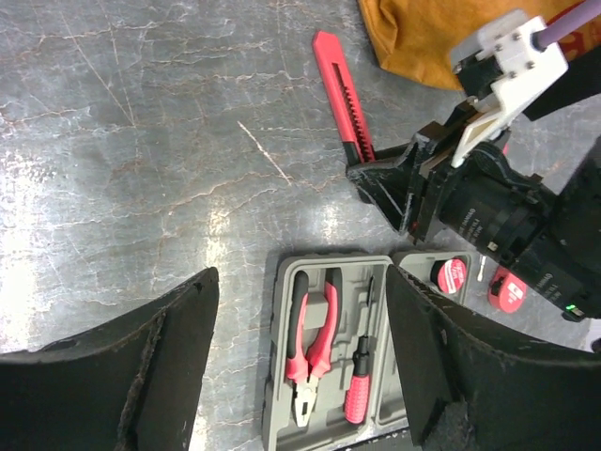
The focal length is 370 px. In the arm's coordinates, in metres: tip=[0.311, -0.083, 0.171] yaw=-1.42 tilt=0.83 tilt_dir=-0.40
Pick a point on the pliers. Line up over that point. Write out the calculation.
Pliers: at (305, 371)
Going straight down, the gripper lands at: (200, 218)
Gap right in the picture ≈ 0.084 m
Gap up in the picture ≈ -0.148 m
Picture right, in the arm's axes = (cos(yaw), sin(yaw)) = (cos(-1.42), sin(-1.42)) = (0.150, -0.989)
Picture up, in the arm's axes = (-sin(yaw), cos(yaw)) = (0.989, 0.150)
Move = gap right * picture right + gap up * picture up = 0.084 * (0.150, -0.989) + (-0.148) * (0.989, 0.150) = (-0.134, -0.105) m
Target = tip + move = (0.311, -0.083) + (-0.134, -0.105) = (0.177, -0.188) m
Length of the move = sqrt((-0.134)^2 + (-0.105)^2) = 0.170 m
Lined up before the move (within 0.02 m)? 0.170 >= 0.02, so no
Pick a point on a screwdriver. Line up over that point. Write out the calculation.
Screwdriver: at (358, 395)
Going straight down, the gripper lands at: (200, 218)
Gap right in the picture ≈ 0.146 m
Gap up in the picture ≈ -0.195 m
Picture right, in the arm's axes = (cos(yaw), sin(yaw)) = (cos(-1.42), sin(-1.42)) = (0.150, -0.989)
Picture up, in the arm's axes = (-sin(yaw), cos(yaw)) = (0.989, 0.150)
Move = gap right * picture right + gap up * picture up = 0.146 * (0.150, -0.989) + (-0.195) * (0.989, 0.150) = (-0.171, -0.174) m
Target = tip + move = (0.311, -0.083) + (-0.171, -0.174) = (0.140, -0.257) m
Length of the move = sqrt((-0.171)^2 + (-0.174)^2) = 0.244 m
Lined up before the move (within 0.02 m)? 0.244 >= 0.02, so no
